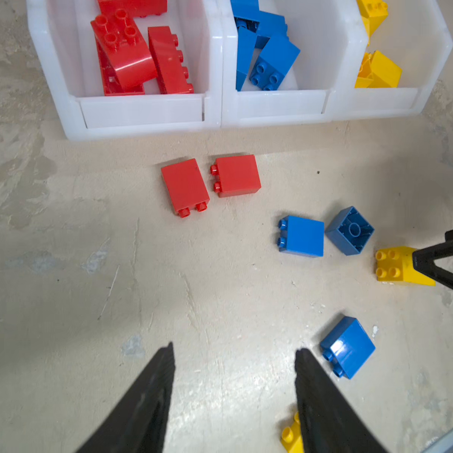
Direction to move the gripper sideways, toward the blue brick at <350, 230>: right.
The sideways direction that takes the gripper toward the yellow lego at <395, 269> is right.
